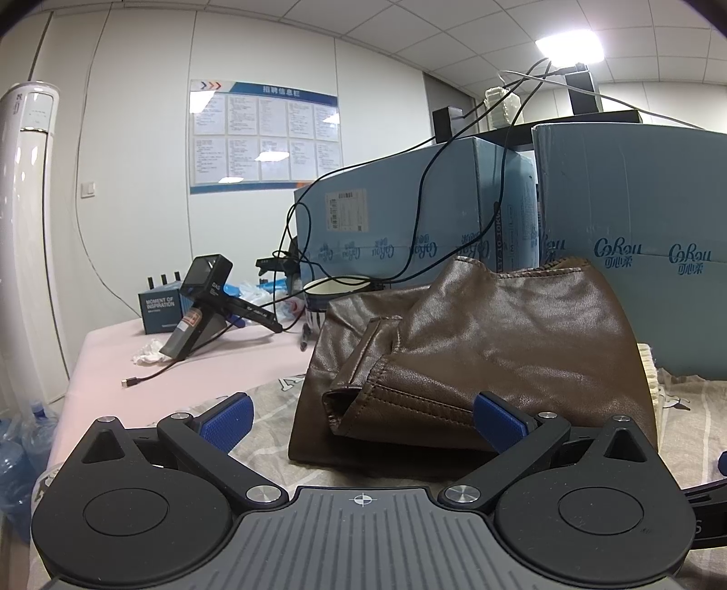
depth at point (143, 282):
5.4 ft.
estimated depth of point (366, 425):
0.6 ft.
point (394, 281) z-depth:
1.7 ft.
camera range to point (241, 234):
6.6 ft.
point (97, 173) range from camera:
4.4 ft.
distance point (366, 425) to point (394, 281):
1.1 ft.
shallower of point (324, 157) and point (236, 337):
Point (236, 337).
